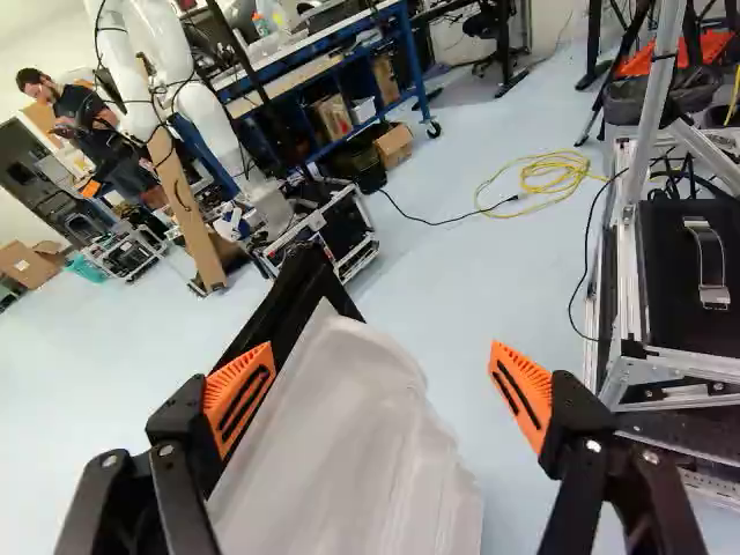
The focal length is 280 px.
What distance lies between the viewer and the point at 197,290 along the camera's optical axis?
2.02 m

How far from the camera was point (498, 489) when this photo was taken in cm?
69.7

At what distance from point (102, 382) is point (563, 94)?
3957 millimetres

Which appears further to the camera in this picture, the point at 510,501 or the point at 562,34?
the point at 562,34

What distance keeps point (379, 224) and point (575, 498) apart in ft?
5.95

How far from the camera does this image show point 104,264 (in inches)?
101.33

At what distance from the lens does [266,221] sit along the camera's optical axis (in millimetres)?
1275

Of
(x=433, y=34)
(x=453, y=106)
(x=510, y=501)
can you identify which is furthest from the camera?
(x=433, y=34)

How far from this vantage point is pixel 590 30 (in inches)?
77.74

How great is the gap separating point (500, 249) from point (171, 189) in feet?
6.26

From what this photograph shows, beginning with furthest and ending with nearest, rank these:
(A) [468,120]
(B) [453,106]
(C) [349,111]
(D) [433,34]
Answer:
(D) [433,34]
(B) [453,106]
(A) [468,120]
(C) [349,111]

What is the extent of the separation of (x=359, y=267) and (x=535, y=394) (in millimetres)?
1382

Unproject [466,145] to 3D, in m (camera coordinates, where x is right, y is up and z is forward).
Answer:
(0.681, 1.165, 2.203)

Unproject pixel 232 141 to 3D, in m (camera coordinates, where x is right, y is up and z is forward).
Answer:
(-0.576, 0.576, 1.058)

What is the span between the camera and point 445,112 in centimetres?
289.8

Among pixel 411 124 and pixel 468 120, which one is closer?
pixel 468 120

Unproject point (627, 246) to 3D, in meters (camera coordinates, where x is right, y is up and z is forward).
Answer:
(0.371, 0.066, 0.411)

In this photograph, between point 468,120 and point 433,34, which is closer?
point 468,120

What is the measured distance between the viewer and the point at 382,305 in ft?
4.32

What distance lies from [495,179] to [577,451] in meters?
1.91

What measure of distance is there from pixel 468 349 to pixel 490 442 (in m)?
0.32

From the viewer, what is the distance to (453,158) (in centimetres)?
211.4

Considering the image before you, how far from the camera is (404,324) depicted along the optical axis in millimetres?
1196
